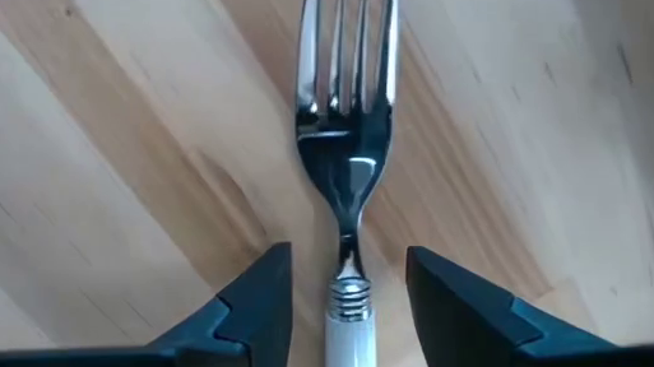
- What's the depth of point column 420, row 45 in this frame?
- Looks like 10.4 centimetres.
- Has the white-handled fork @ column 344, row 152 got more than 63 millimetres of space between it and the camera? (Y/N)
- Y
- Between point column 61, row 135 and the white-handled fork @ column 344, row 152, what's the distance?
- Roughly 6.9 centimetres in a straight line.
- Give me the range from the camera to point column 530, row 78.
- 10.9 centimetres.
